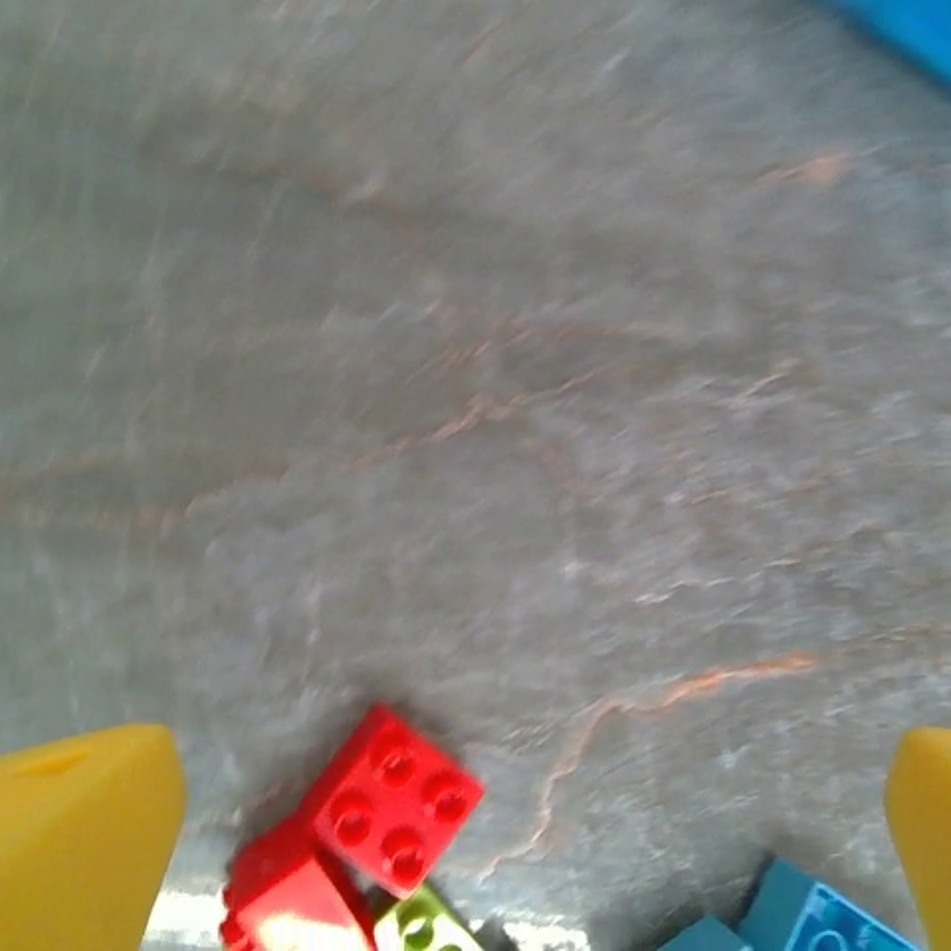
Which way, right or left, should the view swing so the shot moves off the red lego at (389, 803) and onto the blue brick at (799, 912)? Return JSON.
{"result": "right"}
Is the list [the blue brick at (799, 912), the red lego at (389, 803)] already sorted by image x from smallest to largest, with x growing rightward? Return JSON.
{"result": "no"}
